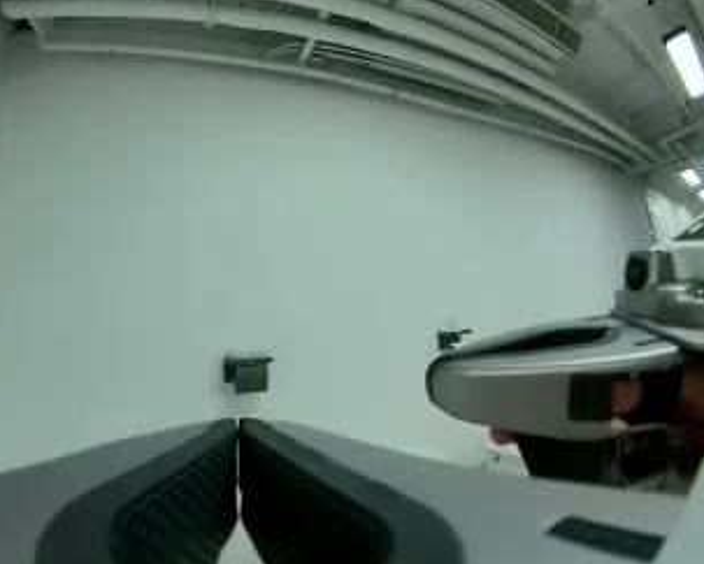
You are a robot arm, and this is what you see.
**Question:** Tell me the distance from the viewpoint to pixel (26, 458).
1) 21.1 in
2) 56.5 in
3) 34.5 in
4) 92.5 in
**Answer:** 3) 34.5 in

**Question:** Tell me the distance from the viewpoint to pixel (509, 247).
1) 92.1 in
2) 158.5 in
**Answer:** 1) 92.1 in

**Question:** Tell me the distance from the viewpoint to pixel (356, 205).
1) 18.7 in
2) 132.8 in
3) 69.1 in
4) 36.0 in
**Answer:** 3) 69.1 in

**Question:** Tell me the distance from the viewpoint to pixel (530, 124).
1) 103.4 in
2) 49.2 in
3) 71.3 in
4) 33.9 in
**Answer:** 1) 103.4 in

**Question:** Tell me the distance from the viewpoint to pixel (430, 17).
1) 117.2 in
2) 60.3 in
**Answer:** 2) 60.3 in

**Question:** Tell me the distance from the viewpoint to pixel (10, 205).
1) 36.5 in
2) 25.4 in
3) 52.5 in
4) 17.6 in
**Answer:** 1) 36.5 in

